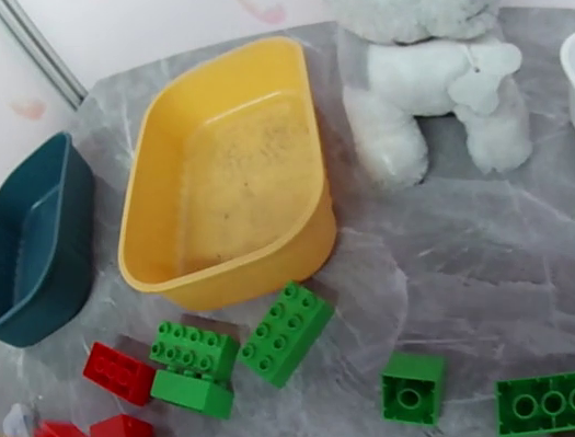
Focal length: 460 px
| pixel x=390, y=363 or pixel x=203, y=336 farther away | Pixel x=203, y=336 |
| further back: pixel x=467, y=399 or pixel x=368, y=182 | Pixel x=368, y=182 |
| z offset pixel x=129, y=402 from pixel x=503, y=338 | 6.1cm |
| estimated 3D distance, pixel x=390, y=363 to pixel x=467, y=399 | 5.1cm |
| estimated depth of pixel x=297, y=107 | 43.2cm |
